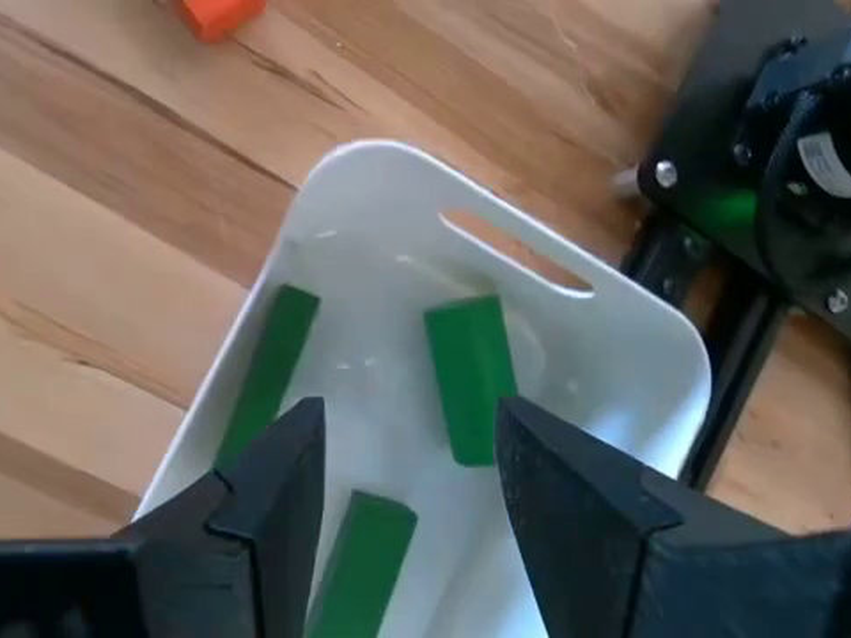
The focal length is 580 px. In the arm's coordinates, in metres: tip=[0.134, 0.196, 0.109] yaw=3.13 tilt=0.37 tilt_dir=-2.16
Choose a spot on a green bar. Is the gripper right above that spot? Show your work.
Green bar: at (376, 530)
Going straight down, the gripper lands at: (326, 352)
Gap right in the picture ≈ 0.017 m
Gap up in the picture ≈ -0.068 m
Picture right, in the arm's axes = (cos(yaw), sin(yaw)) = (cos(3.13), sin(3.13)) = (-1.000, 0.012)
Picture up, in the arm's axes = (-sin(yaw), cos(yaw)) = (-0.012, -1.000)
Move = gap right · picture right + gap up · picture up = 0.017 · (-1.000, 0.012) + (-0.068) · (-0.012, -1.000) = (-0.016, 0.068) m
New position = tip + move = (0.134, 0.196) + (-0.016, 0.068) = (0.118, 0.264) m
Length of the move = √((-0.016)² + 0.068²) = 0.070 m
Lined up (within 0.02 m)? 0.070 ≥ 0.02, so no
